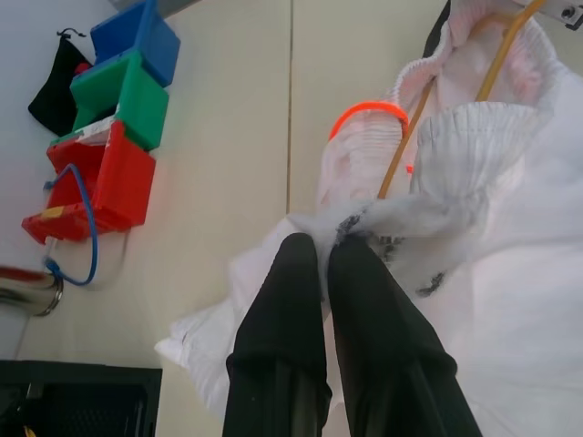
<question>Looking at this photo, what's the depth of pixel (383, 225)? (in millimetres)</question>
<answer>91 mm.</answer>
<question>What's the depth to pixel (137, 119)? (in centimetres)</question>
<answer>49.0 cm.</answer>
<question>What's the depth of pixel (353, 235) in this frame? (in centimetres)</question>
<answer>8.6 cm.</answer>
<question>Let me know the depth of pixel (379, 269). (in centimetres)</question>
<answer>7.2 cm.</answer>
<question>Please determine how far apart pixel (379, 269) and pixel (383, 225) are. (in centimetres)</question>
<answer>2.2 cm.</answer>
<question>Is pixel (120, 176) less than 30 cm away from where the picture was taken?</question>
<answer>No.</answer>
